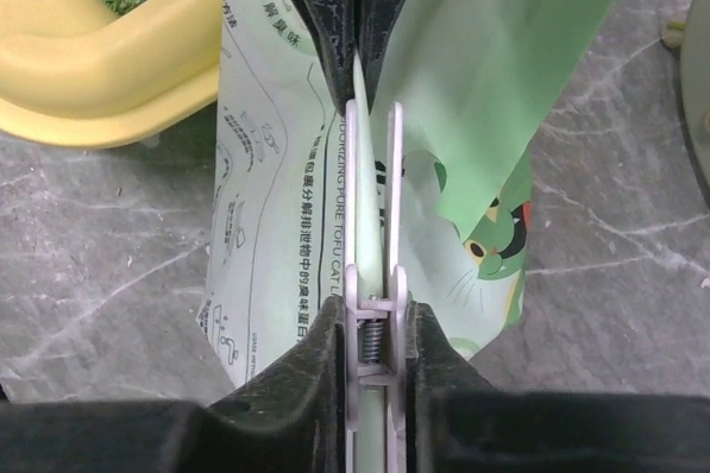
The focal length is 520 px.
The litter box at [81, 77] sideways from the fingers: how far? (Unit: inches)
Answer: left: 5.1in
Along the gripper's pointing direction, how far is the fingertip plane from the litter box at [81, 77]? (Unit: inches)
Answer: 4.3in
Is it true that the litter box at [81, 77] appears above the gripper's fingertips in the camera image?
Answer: yes
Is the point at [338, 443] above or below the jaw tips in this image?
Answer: below
